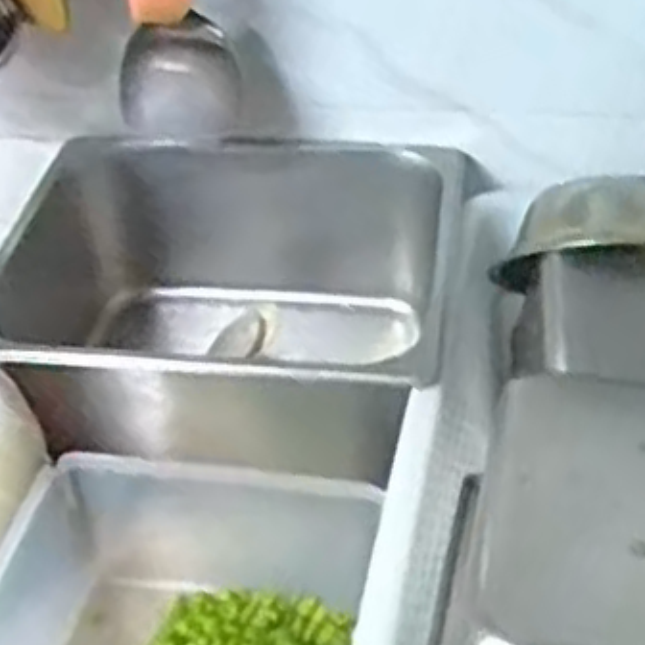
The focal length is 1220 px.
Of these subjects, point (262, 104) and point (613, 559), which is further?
point (262, 104)

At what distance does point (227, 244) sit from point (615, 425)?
47.9cm

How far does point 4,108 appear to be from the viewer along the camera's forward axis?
935 millimetres

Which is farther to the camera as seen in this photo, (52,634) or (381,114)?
(381,114)

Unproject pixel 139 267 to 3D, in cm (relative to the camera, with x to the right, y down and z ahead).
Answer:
(-16.0, -4.8, 107.0)

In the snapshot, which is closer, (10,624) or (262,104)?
(10,624)

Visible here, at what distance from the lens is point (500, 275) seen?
2.828 ft

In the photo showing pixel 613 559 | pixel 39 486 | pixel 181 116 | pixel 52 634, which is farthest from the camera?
pixel 181 116

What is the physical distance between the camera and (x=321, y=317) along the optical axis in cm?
101.9

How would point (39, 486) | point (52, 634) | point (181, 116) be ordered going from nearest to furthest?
point (39, 486)
point (52, 634)
point (181, 116)

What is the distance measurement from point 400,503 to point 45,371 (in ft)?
0.873

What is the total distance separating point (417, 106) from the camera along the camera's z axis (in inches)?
38.28

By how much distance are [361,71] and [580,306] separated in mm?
290

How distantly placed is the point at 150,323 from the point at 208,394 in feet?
0.779

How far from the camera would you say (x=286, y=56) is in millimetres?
942

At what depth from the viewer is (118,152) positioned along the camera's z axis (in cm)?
97.8

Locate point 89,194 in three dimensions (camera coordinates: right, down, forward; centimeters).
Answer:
(-19.2, -10.5, 100.3)

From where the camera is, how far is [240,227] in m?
1.046

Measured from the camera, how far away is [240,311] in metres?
1.019

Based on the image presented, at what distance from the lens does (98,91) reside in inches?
38.17

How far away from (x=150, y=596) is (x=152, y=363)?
0.152m

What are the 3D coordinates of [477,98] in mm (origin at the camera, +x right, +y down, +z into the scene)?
(123, -178, 962)

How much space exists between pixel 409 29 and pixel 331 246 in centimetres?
20.8
